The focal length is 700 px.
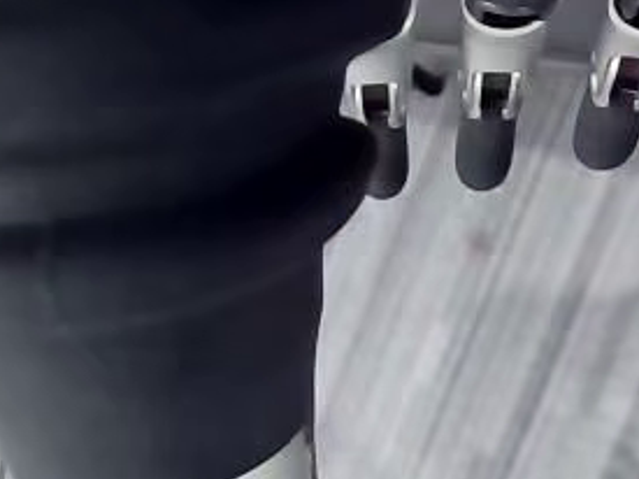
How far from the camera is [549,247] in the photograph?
0.775 metres

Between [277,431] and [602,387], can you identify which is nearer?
[277,431]

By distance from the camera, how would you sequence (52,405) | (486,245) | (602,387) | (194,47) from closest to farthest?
(194,47) → (52,405) → (602,387) → (486,245)

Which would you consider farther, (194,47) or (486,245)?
(486,245)

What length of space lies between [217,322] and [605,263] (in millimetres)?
709

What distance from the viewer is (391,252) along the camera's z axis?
93.4 cm

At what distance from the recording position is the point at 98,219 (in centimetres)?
7.9

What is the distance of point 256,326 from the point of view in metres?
0.096

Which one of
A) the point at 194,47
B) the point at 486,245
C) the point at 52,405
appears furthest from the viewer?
the point at 486,245

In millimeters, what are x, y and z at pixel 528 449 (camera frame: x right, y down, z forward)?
(224, 225, 717)

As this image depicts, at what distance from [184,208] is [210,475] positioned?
4.6 centimetres

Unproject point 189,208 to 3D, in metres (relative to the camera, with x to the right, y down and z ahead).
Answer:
(-0.014, -0.003, 0.080)

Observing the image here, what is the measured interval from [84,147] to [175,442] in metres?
0.048

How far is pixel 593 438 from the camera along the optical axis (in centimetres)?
67.4

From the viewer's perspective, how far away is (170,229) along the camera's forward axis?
80mm

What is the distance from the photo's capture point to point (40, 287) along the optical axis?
8.3cm

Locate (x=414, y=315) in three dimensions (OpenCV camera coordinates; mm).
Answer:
(121, 96, 874)

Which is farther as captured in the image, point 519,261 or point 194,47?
point 519,261

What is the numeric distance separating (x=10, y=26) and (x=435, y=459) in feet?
2.603

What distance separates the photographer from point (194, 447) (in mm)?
103

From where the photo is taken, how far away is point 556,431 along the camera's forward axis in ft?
2.304

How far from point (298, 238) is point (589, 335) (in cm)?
70.0

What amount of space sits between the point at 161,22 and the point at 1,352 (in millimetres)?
46
